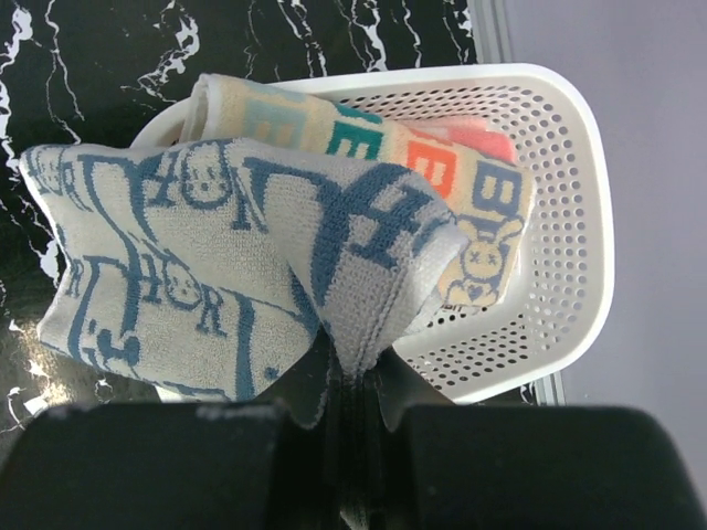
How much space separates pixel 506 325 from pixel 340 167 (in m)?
0.32

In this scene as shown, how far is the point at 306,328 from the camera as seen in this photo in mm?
161

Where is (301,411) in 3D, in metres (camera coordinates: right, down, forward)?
(-0.009, 0.023, 0.072)

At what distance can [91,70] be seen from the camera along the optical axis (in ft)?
1.01

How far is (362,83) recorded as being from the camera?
0.923 feet

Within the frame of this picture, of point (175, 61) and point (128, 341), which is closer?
point (128, 341)

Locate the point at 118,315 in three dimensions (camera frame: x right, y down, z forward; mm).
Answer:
(-126, 24, 226)

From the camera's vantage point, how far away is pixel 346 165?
139mm

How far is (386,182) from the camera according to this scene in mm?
126

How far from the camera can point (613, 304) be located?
0.42 metres

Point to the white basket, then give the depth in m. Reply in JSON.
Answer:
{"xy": [574, 221], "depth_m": 0.371}

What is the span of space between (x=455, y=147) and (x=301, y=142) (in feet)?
0.39

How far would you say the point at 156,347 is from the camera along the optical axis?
21.2 cm

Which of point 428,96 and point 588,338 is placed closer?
point 428,96

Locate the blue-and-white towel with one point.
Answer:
[199, 276]

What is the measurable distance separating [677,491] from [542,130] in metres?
0.38

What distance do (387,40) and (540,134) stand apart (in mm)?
154

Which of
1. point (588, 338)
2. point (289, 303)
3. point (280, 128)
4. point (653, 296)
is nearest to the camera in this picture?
point (289, 303)

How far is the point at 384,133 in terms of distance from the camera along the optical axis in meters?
0.29

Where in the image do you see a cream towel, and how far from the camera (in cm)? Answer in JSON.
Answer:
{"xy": [442, 166], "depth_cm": 31.0}
